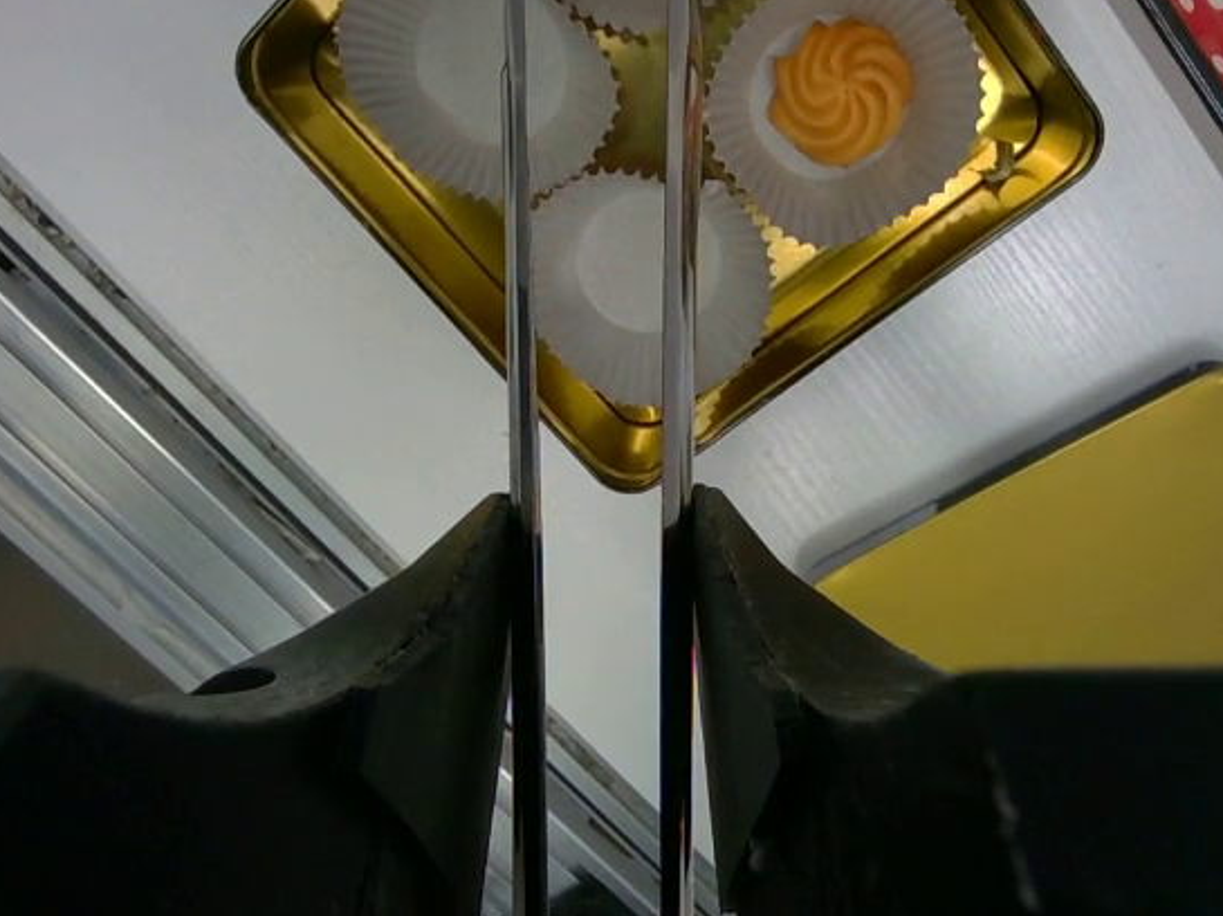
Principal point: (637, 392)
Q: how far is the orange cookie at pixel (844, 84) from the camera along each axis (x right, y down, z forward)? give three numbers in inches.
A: (2.4, -3.5, 10.1)
